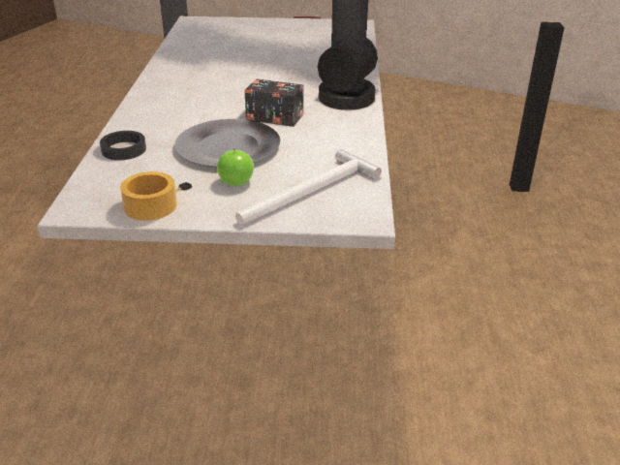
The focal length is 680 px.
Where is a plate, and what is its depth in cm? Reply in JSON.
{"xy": [225, 138], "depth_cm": 154.4}
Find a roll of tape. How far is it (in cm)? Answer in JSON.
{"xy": [152, 202], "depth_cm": 125.0}
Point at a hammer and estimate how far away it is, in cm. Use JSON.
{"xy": [310, 185], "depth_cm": 133.5}
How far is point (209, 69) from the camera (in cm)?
190.6
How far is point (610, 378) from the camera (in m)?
2.126
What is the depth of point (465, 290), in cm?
248.3
